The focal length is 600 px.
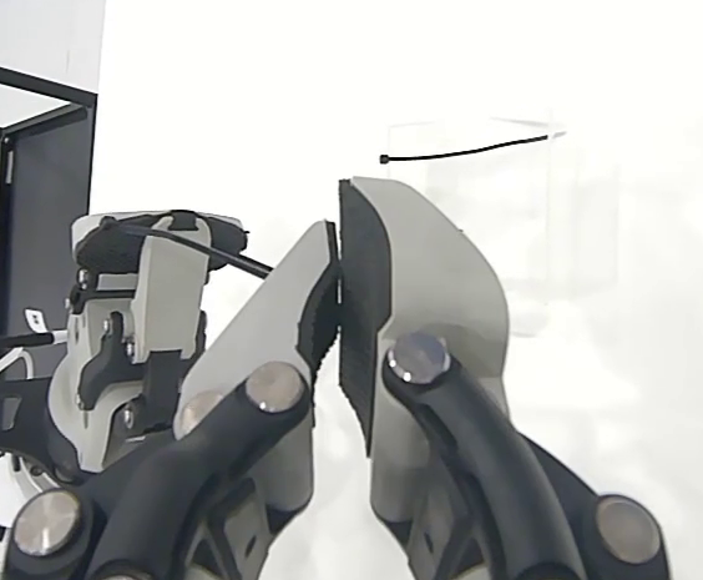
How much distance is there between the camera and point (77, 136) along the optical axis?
1.046m

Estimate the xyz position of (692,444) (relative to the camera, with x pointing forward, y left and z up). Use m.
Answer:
(0.284, -0.155, -0.071)

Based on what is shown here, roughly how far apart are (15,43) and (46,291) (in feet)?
4.961

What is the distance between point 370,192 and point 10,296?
1.240 metres

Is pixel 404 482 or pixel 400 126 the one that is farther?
pixel 400 126

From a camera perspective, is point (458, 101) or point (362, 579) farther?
point (362, 579)

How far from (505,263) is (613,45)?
0.132 meters

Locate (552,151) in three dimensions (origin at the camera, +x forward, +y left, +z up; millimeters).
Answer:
(316, -108, 73)

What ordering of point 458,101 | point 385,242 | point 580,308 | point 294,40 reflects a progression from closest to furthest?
point 385,242 < point 580,308 < point 458,101 < point 294,40

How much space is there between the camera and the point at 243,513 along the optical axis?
85 millimetres

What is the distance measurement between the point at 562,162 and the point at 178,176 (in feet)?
1.061

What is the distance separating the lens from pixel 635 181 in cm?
29.2

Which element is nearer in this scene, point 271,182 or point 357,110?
point 357,110

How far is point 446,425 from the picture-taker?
0.083 m

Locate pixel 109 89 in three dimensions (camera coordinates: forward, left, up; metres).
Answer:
(0.569, 0.244, 0.195)

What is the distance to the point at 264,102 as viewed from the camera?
0.443m

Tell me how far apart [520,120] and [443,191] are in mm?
62

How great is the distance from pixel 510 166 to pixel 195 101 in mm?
289

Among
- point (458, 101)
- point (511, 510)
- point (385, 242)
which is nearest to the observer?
point (511, 510)

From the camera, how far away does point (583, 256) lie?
30.9cm

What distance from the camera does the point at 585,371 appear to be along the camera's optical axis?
31.2cm

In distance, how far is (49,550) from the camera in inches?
2.89

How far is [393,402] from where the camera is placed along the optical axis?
0.089 meters
